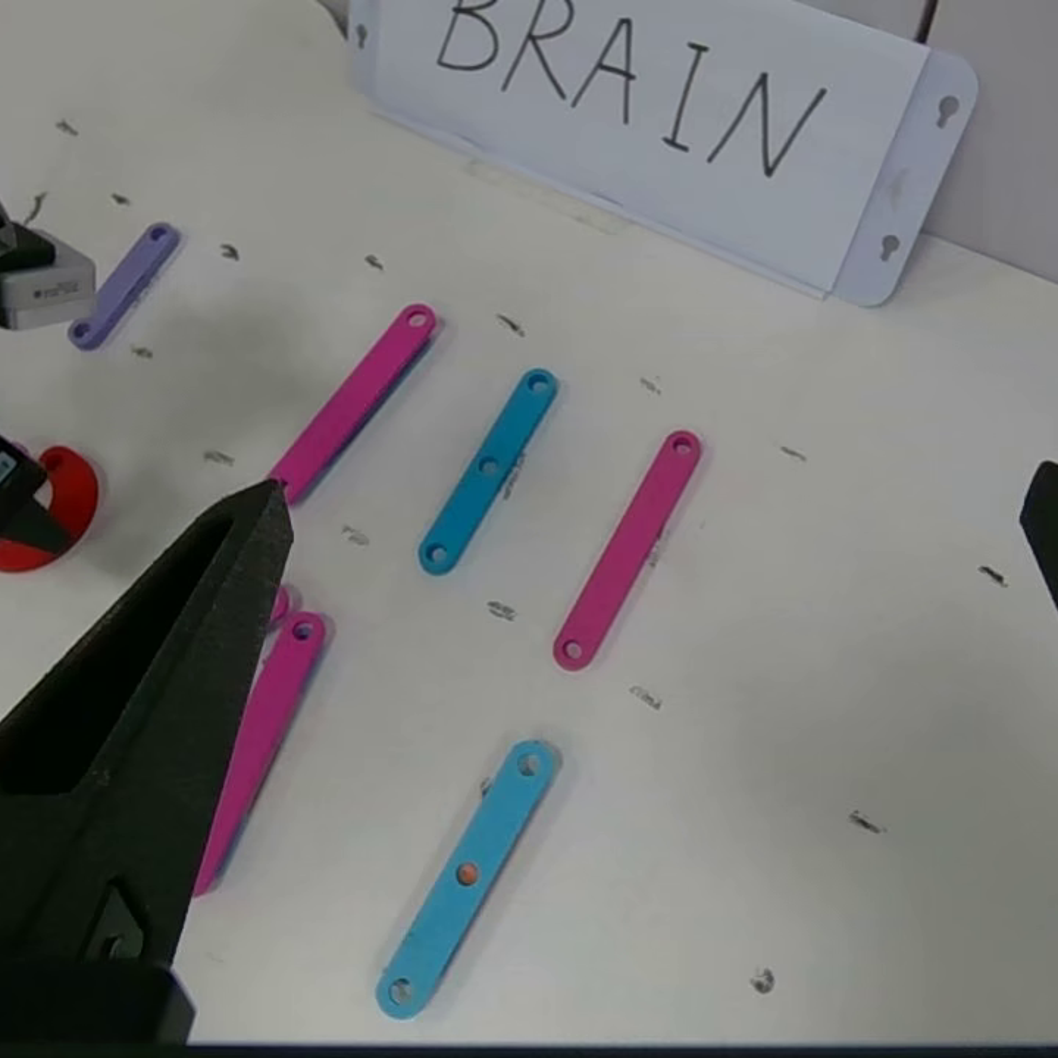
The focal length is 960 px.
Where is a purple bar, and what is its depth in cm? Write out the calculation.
Position in the image: (130, 281)
Opposite edges: (76, 347), (173, 227)
Apparent size = √((173 - 76)² + (347 - 227)²) = 154 px
True size ≈ 8.7 cm
Depth = focal length × true size / apparent size = 960 × 8.7 / 154 = 54.2 cm
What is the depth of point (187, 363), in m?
0.510
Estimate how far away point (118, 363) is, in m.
0.513
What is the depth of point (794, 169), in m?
0.466
